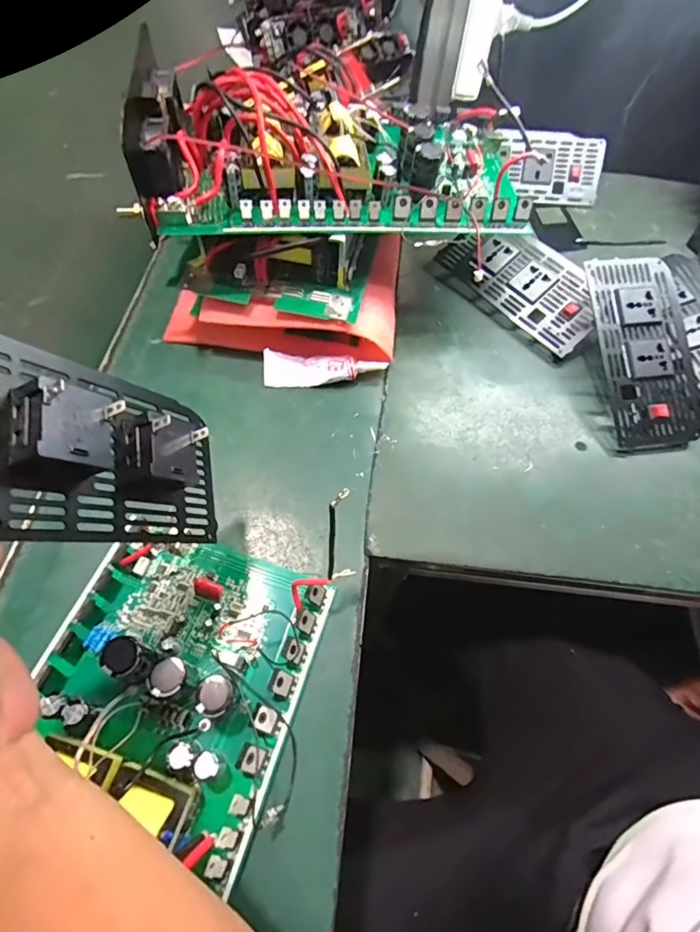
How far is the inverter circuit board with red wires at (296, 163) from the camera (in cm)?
42.9
